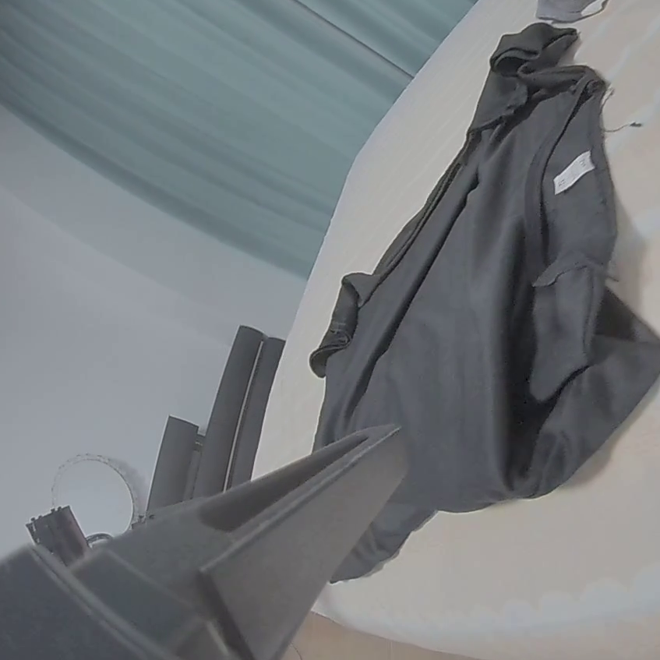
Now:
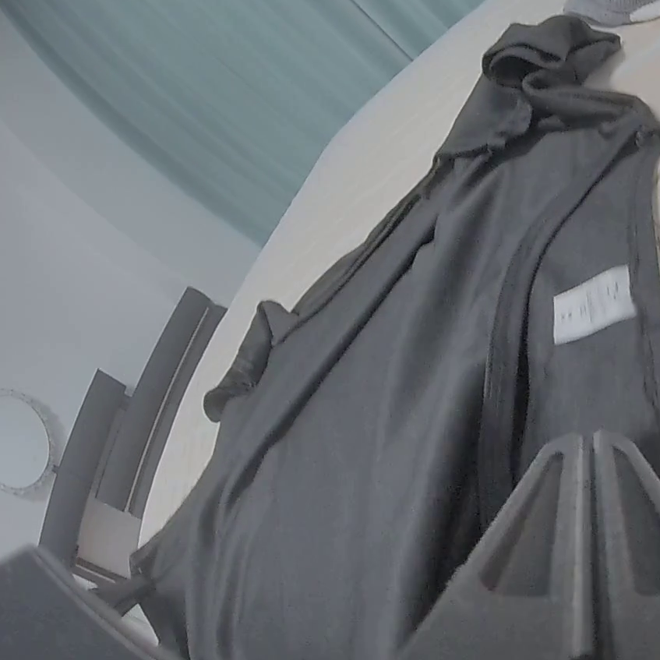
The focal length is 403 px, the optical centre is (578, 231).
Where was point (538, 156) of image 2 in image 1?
[535, 116]
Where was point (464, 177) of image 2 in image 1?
[489, 141]
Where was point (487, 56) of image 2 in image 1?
[492, 60]
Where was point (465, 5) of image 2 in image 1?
[450, 17]
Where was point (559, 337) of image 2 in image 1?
[558, 193]
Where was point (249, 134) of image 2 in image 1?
[273, 173]
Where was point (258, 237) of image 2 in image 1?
[300, 267]
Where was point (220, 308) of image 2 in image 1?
[275, 337]
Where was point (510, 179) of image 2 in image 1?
[520, 135]
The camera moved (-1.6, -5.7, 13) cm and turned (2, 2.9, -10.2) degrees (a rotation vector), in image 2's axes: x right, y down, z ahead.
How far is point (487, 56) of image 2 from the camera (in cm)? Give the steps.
Match in image 1: (492, 60)
Lens distortion: too large to triangulate
Estimated depth ≈ 22.1 cm
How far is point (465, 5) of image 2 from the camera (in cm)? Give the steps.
Match in image 1: (450, 17)
Lens distortion: too large to triangulate
Estimated depth ≈ 133.9 cm
